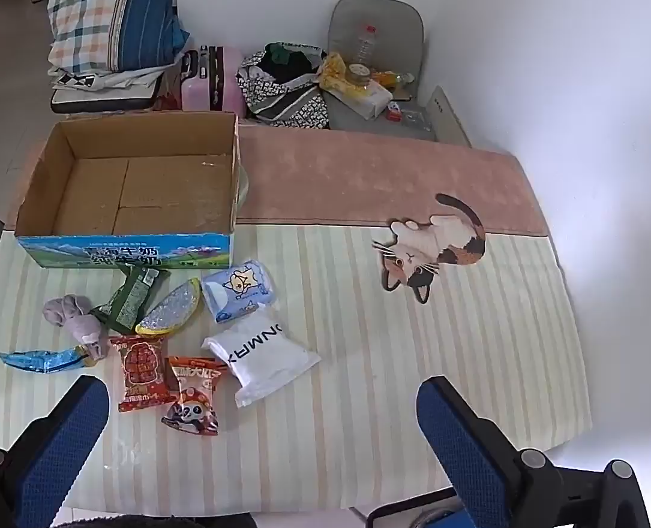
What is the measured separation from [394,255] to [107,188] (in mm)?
525

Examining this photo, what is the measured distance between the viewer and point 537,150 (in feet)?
2.682

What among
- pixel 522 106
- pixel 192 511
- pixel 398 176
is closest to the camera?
pixel 192 511

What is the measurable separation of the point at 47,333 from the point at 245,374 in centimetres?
31.9

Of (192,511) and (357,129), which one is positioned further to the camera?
(357,129)

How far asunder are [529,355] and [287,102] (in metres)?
1.076

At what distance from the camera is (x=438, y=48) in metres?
1.194

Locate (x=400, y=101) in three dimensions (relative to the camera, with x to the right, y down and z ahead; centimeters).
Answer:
(31.1, -62.7, 133.0)

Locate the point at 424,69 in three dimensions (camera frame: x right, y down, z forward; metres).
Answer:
(0.429, -0.779, 1.319)

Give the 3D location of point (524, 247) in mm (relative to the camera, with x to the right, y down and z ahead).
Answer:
(454, -39, 751)

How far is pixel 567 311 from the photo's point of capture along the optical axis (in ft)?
2.322

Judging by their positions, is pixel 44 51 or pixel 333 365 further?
pixel 44 51

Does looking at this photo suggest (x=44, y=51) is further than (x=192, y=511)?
Yes

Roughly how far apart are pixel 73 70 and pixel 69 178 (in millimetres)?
780

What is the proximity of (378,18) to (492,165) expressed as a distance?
73.6cm

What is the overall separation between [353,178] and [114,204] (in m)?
0.445

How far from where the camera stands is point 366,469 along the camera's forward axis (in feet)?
1.576

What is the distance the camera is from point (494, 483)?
0.072 m

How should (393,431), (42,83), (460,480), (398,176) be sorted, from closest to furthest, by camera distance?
(460,480), (393,431), (398,176), (42,83)

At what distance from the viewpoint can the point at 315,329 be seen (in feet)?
1.822

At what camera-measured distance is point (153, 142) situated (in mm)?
589

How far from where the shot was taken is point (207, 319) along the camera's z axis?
52.0 cm

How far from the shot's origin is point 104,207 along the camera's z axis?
21.63 inches
